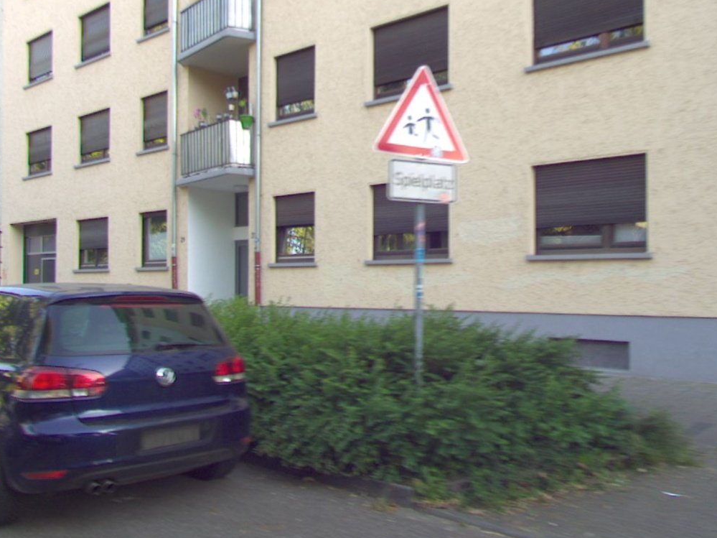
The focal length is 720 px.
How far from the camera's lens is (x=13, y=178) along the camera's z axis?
2256 centimetres

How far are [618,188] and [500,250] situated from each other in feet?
6.55

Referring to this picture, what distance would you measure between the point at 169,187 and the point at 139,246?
72.7 inches

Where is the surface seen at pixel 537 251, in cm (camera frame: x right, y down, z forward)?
(262, -25, 1032)

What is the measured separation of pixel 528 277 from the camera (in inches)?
407

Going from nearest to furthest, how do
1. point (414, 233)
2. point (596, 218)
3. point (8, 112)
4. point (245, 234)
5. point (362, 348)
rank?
point (362, 348)
point (596, 218)
point (414, 233)
point (245, 234)
point (8, 112)

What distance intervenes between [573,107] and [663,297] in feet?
9.42

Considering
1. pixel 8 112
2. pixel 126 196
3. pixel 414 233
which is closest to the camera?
pixel 414 233

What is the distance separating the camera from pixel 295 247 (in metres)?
15.2

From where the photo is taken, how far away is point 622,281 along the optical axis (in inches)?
369

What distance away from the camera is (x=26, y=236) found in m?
22.9

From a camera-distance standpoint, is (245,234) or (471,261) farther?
(245,234)

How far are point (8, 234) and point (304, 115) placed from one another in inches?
527

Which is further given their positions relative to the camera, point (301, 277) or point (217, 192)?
point (217, 192)

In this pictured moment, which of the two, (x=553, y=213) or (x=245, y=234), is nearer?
(x=553, y=213)

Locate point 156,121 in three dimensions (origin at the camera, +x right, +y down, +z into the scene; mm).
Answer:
(-4777, -3418, 17347)

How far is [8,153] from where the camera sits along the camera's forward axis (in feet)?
75.1

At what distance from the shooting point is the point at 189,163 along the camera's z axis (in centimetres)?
1586

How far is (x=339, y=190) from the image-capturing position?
1302cm

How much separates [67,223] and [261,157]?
826 centimetres

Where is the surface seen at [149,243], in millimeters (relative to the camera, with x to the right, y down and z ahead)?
(-5034, -606, 17750)

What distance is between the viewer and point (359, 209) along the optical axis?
41.6 feet

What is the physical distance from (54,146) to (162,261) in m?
6.16
